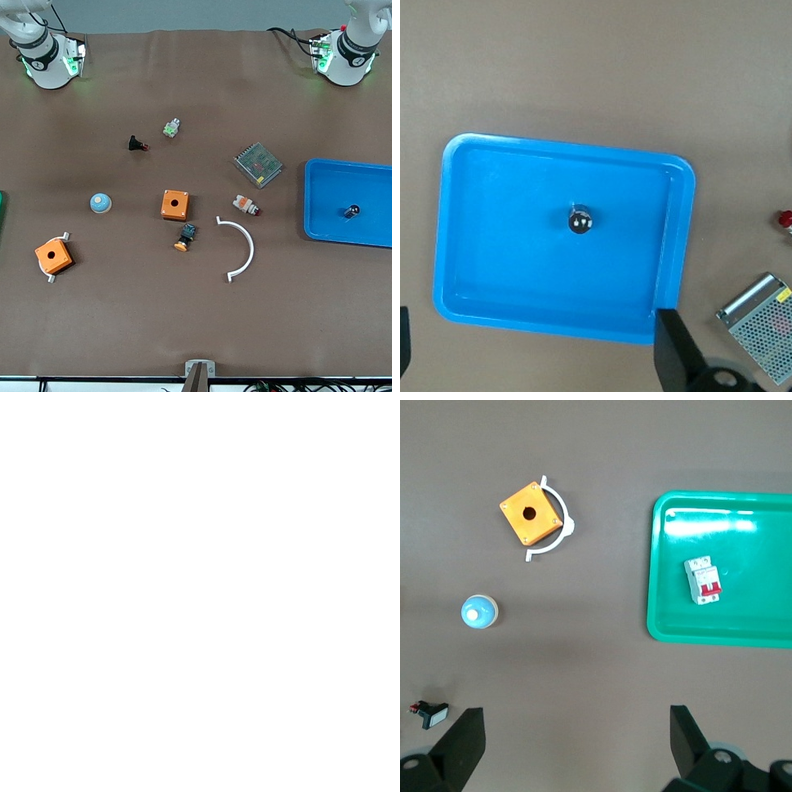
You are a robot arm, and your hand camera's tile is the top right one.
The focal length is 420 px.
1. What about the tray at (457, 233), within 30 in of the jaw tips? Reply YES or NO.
YES
